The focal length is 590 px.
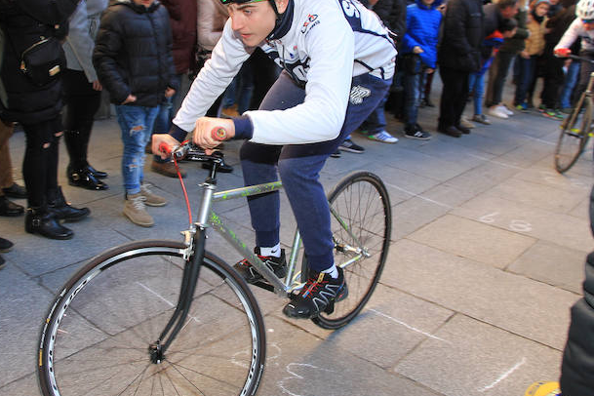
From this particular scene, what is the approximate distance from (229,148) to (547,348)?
14.5 feet

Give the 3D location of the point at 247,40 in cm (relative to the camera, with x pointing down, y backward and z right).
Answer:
(-68, -253, -22)

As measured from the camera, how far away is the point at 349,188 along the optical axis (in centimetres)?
342

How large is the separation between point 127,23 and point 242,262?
2.37 m

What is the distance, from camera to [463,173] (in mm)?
6754

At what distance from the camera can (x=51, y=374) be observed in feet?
7.00

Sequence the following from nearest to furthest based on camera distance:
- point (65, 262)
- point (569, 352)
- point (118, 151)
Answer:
point (569, 352)
point (65, 262)
point (118, 151)

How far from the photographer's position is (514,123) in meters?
9.46

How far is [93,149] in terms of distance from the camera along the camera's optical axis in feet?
20.3

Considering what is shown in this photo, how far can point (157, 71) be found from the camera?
15.2 ft

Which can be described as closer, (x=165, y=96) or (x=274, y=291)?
(x=274, y=291)

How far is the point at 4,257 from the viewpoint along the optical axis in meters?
3.85

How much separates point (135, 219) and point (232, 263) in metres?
1.01

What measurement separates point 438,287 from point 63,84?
3.27 meters

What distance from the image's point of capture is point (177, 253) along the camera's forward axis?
90.0 inches

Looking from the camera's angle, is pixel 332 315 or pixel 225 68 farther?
pixel 332 315

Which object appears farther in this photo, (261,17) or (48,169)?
(48,169)

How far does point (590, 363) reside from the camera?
1386 mm

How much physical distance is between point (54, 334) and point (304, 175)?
49.3 inches

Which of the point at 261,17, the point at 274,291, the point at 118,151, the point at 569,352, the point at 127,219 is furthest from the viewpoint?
the point at 118,151

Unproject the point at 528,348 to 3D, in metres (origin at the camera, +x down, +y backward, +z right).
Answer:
(0.83, -3.43, 1.27)

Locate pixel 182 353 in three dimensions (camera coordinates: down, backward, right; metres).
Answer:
(0.70, -2.69, -0.52)

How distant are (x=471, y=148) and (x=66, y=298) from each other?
6561 mm
